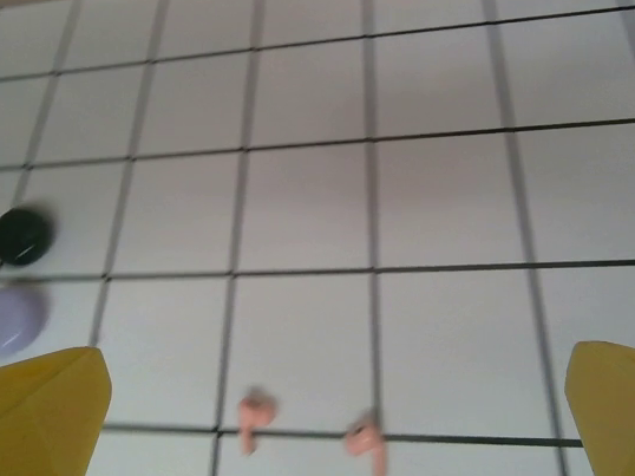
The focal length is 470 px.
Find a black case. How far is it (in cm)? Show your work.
Pixel: (21, 235)
Edges: (22, 207), (22, 266)
Size in the image = 266 − 207 = 59 px
Physical size ≈ 4.6 cm
Depth = focal length × physical size ÷ size in the image = 470 × 4.6 ÷ 59 = 36.6 cm
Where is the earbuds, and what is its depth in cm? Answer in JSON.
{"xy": [253, 416], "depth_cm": 27.8}
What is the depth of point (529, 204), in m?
0.311
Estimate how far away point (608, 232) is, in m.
0.295
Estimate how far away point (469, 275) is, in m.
0.300
